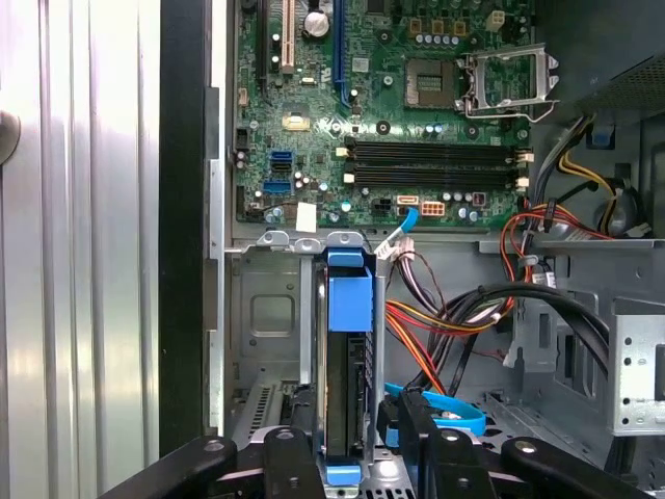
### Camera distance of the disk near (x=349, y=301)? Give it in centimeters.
That's 20.1 cm.

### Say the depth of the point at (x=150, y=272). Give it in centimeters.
Maybe 35.2 cm.

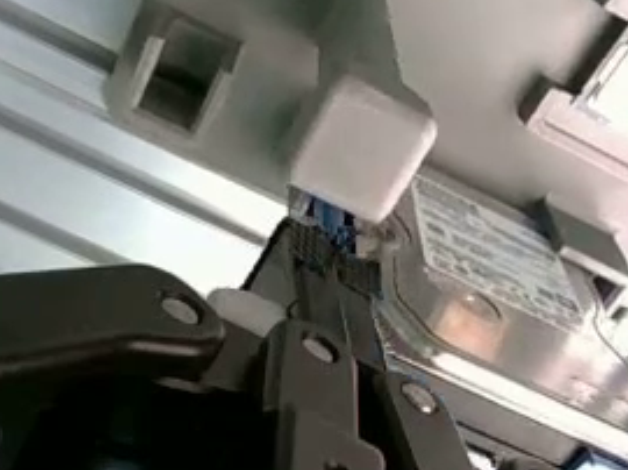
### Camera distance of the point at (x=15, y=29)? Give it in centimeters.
That's 35.0 cm.

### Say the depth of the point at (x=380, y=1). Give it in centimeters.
Maybe 30.1 cm.

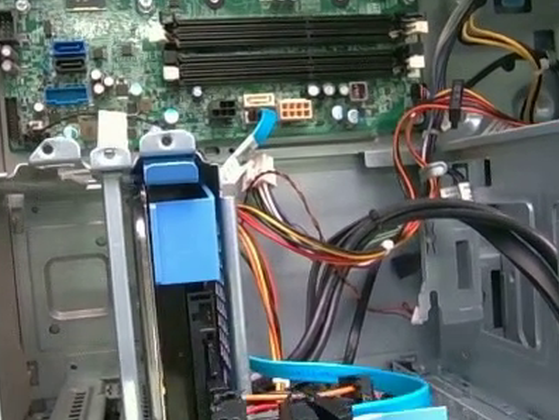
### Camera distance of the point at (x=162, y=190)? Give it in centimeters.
That's 17.7 cm.

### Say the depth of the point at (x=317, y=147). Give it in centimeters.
Maybe 35.0 cm.

